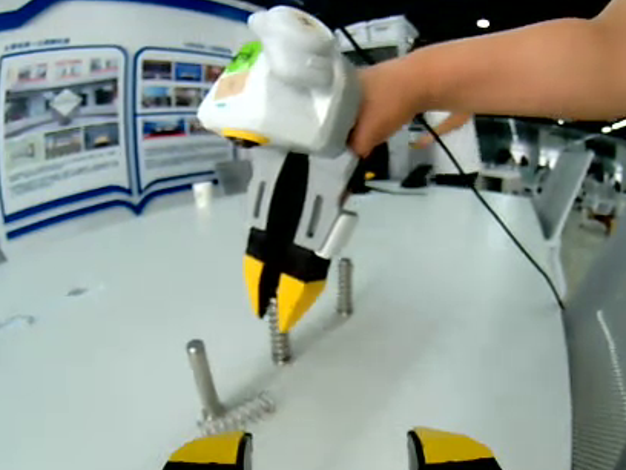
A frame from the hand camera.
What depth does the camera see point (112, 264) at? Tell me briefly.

Close to 52.1 centimeters.

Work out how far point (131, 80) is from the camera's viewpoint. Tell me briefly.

183.7 centimeters from the camera.

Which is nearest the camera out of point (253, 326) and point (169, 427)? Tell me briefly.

Point (169, 427).

